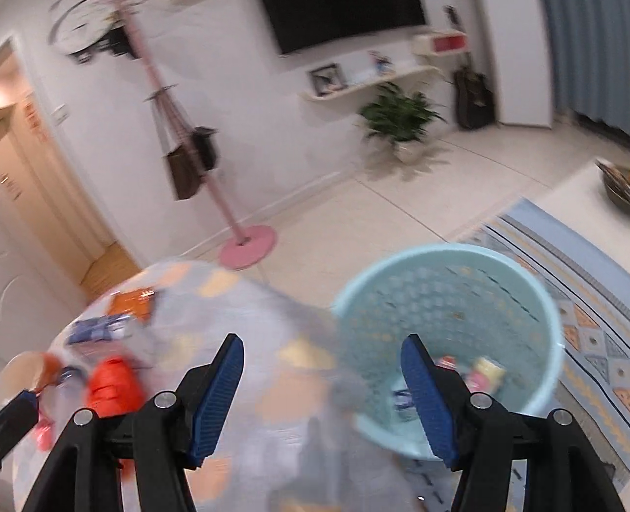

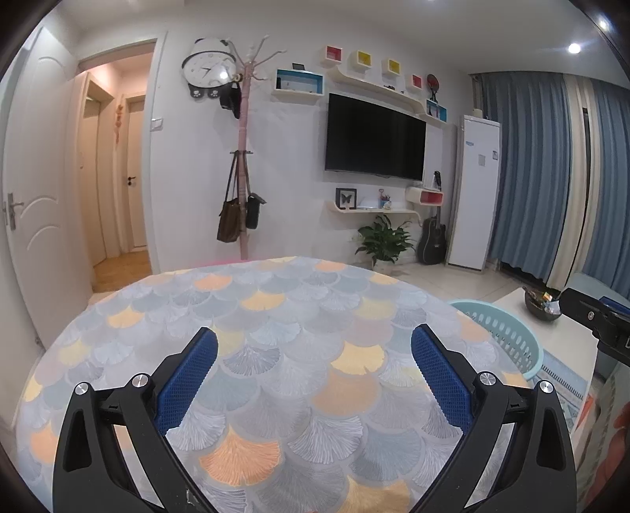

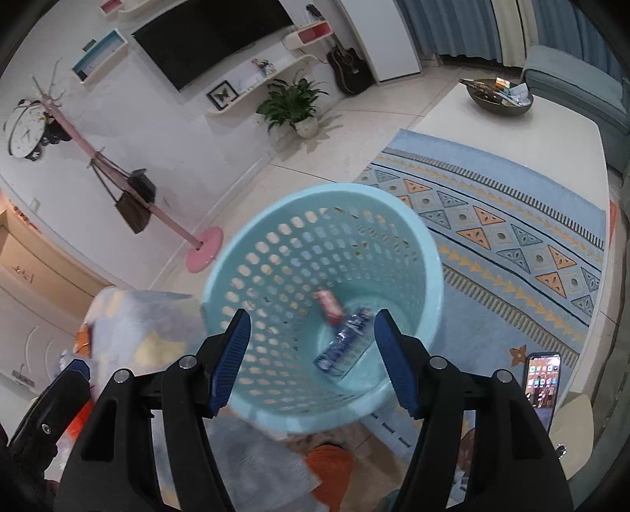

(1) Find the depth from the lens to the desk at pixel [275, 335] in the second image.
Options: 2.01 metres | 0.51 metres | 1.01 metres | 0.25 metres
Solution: 0.25 metres
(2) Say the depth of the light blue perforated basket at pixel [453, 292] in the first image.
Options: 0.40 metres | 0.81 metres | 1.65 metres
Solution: 0.40 metres
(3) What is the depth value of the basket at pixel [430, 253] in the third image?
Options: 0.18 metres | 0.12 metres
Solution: 0.18 metres
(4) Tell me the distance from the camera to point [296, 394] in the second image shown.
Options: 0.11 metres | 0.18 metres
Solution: 0.18 metres
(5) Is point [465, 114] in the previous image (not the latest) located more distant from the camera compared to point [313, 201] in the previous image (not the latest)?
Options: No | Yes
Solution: Yes
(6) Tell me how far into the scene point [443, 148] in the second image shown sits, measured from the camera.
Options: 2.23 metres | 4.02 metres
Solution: 2.23 metres
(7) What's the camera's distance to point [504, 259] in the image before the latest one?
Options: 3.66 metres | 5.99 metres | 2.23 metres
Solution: 2.23 metres
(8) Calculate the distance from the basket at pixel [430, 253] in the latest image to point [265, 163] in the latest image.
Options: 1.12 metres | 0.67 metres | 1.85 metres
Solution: 1.85 metres
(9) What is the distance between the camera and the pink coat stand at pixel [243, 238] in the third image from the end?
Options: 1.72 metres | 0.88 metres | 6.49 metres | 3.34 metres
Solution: 1.72 metres
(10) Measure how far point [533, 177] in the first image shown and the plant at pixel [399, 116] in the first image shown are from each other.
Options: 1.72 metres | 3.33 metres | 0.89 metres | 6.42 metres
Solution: 0.89 metres
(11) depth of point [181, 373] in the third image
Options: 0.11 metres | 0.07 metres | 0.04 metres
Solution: 0.07 metres
